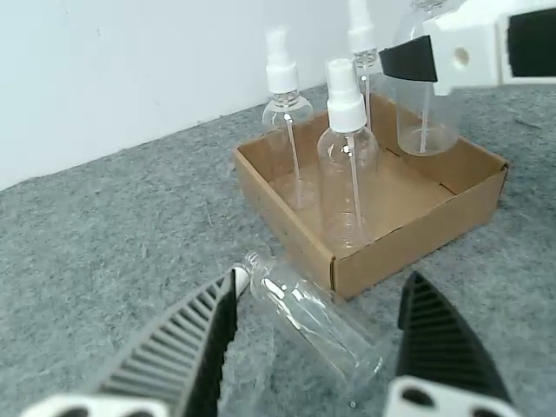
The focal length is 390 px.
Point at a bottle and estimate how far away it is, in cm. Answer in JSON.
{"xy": [288, 115], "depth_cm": 28.9}
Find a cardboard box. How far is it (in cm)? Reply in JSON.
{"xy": [458, 197], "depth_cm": 26.3}
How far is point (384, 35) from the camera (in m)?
0.51
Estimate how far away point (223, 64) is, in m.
0.45
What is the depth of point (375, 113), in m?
0.37
